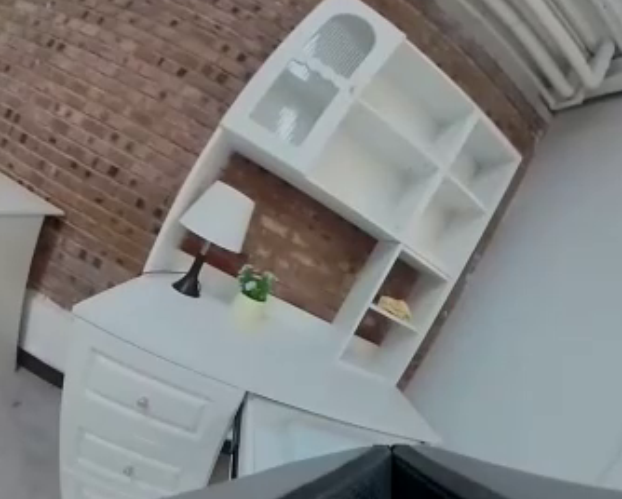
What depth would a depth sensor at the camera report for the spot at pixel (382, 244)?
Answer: The spot at pixel (382, 244) sits about 113.4cm away.
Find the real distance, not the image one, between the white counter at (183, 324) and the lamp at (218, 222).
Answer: About 31.4cm.
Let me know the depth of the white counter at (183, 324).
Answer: Around 71.1cm.
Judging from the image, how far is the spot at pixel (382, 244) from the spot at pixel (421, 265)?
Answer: approx 18.3cm
